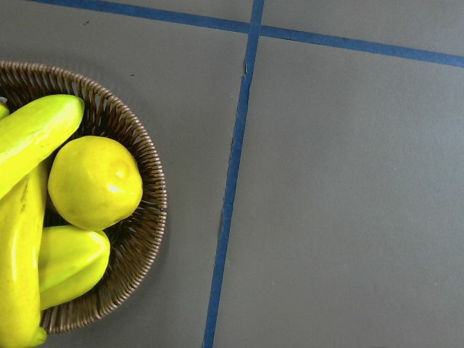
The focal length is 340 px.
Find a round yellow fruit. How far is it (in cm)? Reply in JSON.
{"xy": [96, 190], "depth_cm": 25.1}
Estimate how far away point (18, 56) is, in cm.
32.0
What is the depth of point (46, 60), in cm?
32.0
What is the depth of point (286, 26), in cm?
32.2
